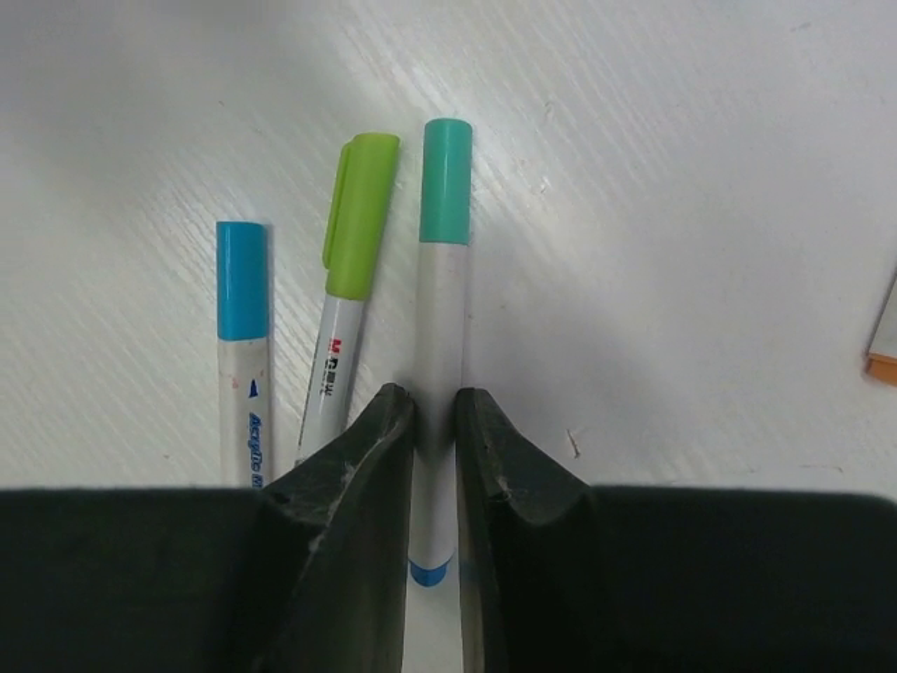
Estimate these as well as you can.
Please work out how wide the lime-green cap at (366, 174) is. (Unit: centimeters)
about 1.5 centimeters

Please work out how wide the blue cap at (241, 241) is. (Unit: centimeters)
about 1.2 centimeters

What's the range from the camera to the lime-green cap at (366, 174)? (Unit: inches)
about 5.3 inches

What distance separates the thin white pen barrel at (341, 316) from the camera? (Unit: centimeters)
about 14.2 centimeters

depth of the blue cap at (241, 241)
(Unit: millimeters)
about 139 millimeters

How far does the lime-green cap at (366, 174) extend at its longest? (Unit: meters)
about 0.041 meters

